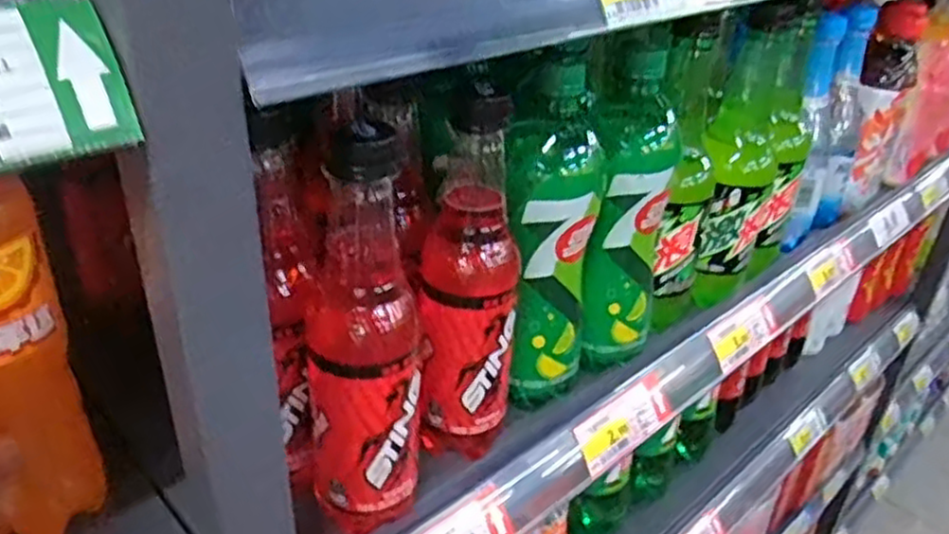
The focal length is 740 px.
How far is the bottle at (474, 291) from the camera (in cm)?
41.0
